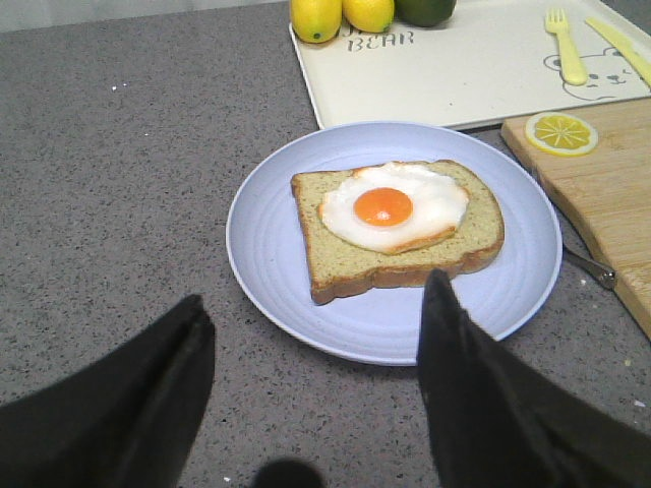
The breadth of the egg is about 0.10 metres.
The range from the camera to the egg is 0.34 metres.
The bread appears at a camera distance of 0.32 metres.
